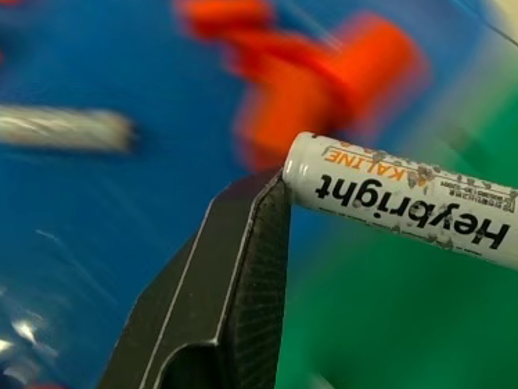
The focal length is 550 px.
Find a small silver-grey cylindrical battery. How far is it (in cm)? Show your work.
Pixel: (11, 125)
Opposite edges: (51, 149), (53, 109)
Span in the image = √((53 − 51)² + (149 − 109)²) = 40 px
Actual span ≈ 1.4 cm
Depth = focal length × actual span / span in the image = 550 × 1.4 / 40 = 19.2 cm
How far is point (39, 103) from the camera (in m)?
0.20
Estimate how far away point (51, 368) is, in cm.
16.4
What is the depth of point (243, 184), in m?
0.09
